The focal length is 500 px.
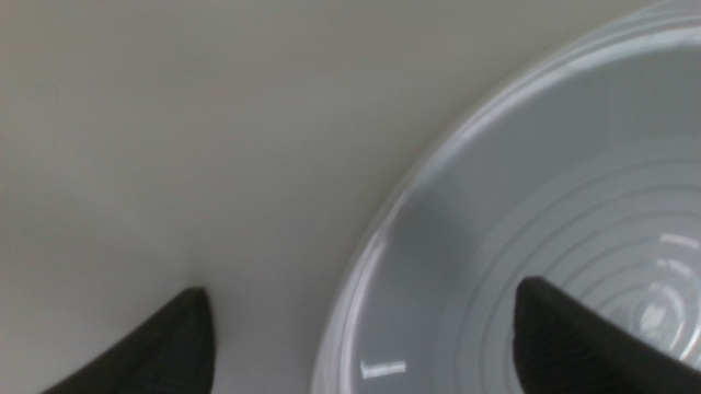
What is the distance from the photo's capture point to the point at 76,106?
4.17 inches

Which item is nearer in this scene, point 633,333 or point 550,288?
point 550,288

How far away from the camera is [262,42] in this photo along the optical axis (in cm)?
10.9

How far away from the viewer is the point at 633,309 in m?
0.14

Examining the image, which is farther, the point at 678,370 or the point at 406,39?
the point at 406,39

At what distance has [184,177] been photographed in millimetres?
113

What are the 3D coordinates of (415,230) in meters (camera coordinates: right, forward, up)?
(0.017, 0.127, -0.008)

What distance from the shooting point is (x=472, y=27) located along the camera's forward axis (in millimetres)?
116

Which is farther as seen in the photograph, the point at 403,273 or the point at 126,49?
the point at 403,273

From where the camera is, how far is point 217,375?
0.422ft

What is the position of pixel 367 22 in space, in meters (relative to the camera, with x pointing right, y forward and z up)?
(0.004, 0.111, 0.039)

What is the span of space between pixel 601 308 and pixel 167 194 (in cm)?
12.1

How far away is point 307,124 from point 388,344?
0.209 ft

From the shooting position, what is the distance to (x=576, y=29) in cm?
11.9

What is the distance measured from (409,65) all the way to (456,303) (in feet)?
0.21

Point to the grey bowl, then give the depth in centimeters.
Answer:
(570,197), 13.1 centimeters

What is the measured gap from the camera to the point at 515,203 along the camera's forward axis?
5.10 inches
